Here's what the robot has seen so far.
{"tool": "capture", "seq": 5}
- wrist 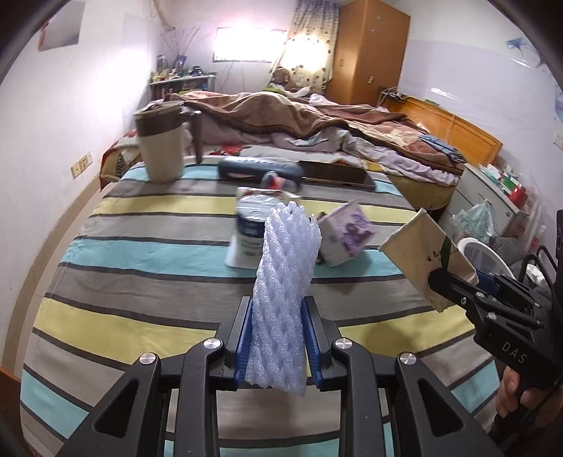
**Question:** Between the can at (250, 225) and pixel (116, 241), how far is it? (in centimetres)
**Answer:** 18.5

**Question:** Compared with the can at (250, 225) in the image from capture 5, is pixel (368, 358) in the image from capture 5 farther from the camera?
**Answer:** no

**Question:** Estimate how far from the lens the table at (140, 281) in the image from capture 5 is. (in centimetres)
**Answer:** 19.1

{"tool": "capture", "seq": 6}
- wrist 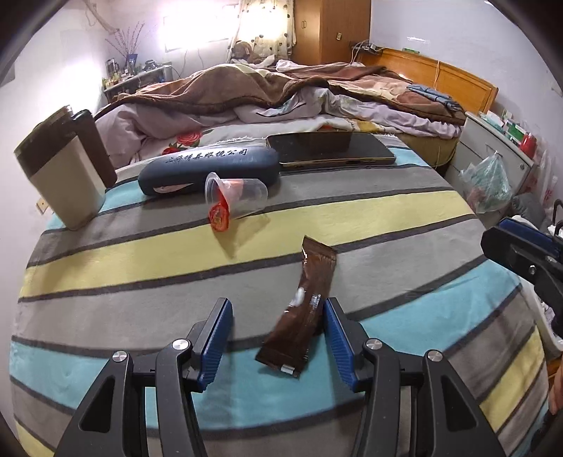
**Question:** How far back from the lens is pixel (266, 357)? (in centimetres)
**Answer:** 10.0

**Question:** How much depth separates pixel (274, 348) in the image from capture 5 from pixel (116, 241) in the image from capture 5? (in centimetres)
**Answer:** 13.3

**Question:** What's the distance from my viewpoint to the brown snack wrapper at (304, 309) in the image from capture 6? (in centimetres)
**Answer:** 11.3

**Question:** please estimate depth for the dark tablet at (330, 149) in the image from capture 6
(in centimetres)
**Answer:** 23.3

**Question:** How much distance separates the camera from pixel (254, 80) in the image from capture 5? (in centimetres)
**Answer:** 210.0

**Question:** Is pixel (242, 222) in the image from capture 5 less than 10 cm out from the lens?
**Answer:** no

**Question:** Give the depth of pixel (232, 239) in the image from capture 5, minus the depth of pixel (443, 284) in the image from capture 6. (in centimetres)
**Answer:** 12.2

